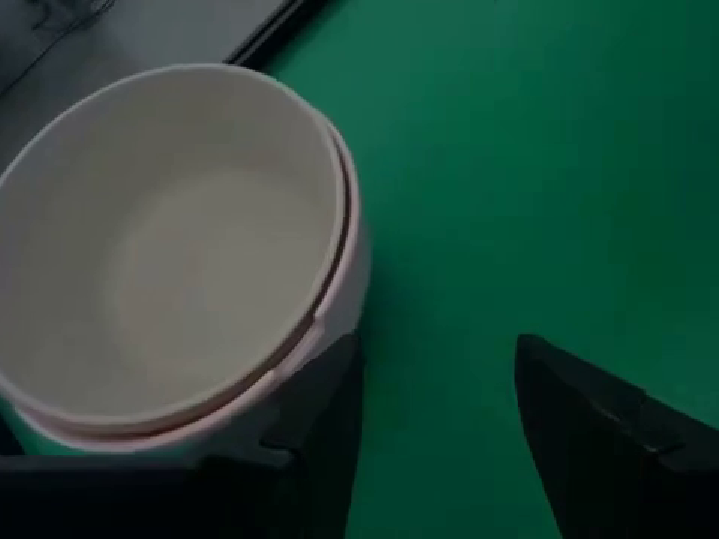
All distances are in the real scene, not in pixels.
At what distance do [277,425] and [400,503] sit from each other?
0.195m

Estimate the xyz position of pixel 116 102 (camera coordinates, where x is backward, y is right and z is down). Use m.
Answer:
(-0.254, -0.121, -0.084)

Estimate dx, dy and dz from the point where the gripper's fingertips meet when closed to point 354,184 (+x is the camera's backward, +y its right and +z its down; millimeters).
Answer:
(-104, -22, -57)

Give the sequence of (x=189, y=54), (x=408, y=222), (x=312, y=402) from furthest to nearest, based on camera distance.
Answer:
(x=189, y=54), (x=408, y=222), (x=312, y=402)

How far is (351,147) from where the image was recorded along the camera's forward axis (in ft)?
1.146

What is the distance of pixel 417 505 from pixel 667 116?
0.878 feet

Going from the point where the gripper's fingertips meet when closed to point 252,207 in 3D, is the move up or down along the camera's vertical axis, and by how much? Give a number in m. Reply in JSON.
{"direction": "up", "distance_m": 0.054}

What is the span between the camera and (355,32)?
1.333 feet

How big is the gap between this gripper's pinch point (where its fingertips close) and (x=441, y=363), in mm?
156

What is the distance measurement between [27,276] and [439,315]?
0.672 ft

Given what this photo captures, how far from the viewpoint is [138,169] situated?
0.269m

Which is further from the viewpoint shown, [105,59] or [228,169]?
[105,59]

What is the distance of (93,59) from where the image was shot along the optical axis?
7.752 ft

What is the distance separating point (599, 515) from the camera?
6.6 centimetres

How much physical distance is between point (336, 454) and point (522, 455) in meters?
0.178

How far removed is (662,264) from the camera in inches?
9.56

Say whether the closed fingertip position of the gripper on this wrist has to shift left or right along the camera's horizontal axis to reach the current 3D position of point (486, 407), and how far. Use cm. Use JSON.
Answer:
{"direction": "right", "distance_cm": 4.5}

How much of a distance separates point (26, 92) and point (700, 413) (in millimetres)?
2935

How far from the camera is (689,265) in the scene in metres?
0.238

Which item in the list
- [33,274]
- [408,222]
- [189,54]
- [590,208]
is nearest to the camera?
[33,274]

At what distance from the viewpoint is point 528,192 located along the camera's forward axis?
0.288 metres

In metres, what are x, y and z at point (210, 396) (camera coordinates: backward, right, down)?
(-0.180, -0.054, 0.046)

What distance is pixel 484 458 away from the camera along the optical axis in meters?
0.230

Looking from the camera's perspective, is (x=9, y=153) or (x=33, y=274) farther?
(x=9, y=153)

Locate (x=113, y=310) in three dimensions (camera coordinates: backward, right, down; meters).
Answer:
(-0.259, -0.125, 0.021)

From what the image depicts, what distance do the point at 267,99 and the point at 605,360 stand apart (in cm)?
21.3
